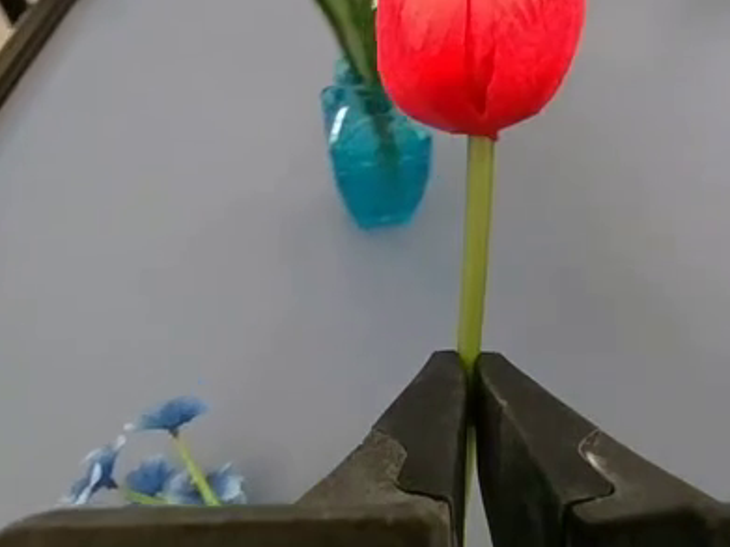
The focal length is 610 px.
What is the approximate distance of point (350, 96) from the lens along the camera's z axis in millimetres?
385

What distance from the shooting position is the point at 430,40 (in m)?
0.092

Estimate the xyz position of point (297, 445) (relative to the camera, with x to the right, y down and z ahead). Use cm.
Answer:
(-3.9, 10.2, 36.2)

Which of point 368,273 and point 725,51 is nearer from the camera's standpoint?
point 368,273

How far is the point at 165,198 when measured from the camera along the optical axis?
486mm

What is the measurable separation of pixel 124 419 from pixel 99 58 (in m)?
0.379

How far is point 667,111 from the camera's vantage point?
51.8cm

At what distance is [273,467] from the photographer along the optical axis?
0.355m

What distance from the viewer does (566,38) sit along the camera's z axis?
0.300 ft

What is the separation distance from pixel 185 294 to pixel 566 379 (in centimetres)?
26.4

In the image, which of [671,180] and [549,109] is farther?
[549,109]

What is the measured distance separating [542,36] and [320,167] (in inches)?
16.42

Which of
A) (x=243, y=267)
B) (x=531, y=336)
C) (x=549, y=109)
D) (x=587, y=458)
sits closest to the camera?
(x=587, y=458)

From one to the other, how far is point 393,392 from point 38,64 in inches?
18.76

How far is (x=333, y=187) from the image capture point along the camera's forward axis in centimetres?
48.4

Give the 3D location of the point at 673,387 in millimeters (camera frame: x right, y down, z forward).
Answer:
(195, 72, 366)

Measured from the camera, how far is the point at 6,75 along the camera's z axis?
573 millimetres

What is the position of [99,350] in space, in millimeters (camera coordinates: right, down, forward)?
(-173, 50, 410)

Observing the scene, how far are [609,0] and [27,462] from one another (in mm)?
659

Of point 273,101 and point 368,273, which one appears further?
point 273,101

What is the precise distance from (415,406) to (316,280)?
1.155 feet

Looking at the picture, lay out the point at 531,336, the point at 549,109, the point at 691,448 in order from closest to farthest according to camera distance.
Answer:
the point at 691,448 → the point at 531,336 → the point at 549,109

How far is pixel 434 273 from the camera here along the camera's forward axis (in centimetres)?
43.1
